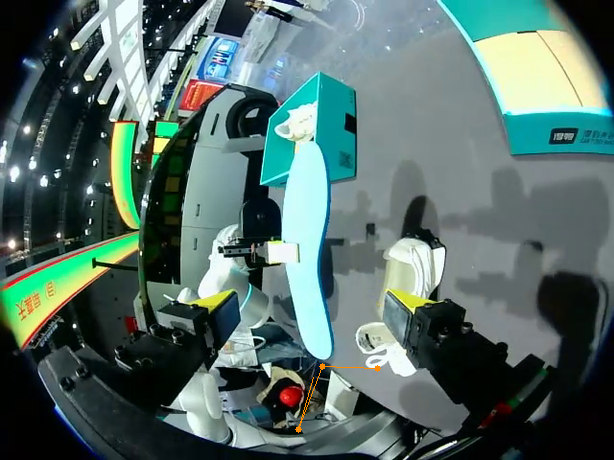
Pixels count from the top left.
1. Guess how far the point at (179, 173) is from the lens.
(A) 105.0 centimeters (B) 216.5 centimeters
B
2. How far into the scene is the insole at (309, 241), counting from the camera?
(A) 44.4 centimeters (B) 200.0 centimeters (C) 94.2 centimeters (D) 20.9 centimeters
D
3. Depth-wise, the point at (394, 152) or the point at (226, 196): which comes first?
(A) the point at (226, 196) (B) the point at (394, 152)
B
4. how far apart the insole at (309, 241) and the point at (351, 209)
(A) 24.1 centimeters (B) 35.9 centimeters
B
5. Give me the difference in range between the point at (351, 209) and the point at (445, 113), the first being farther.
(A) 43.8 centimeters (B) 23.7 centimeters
B
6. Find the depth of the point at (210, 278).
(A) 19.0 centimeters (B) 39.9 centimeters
B
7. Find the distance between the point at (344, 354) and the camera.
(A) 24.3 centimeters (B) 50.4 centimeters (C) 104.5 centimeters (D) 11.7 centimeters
B
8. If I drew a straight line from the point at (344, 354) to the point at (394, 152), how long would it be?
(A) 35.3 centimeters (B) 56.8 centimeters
B
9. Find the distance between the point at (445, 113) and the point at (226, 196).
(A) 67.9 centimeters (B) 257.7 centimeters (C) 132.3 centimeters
B
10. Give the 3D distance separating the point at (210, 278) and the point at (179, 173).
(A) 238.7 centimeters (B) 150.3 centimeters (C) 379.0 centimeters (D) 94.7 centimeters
A
